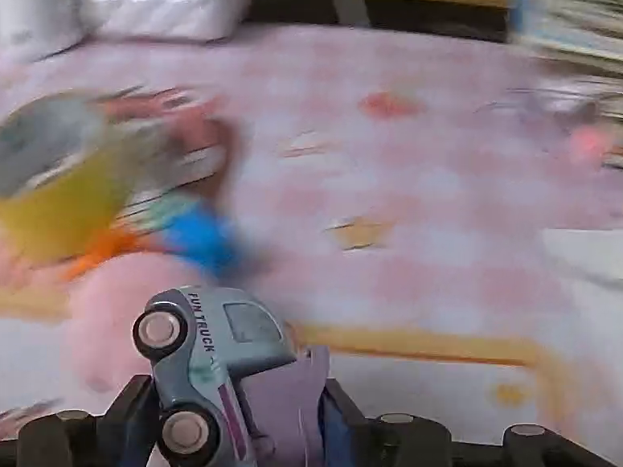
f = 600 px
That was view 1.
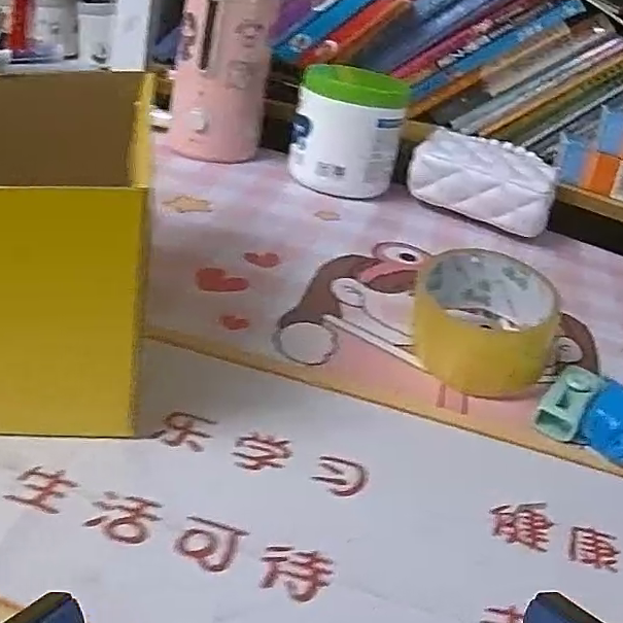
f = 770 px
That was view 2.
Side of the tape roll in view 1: left.
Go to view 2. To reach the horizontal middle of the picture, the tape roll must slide left.
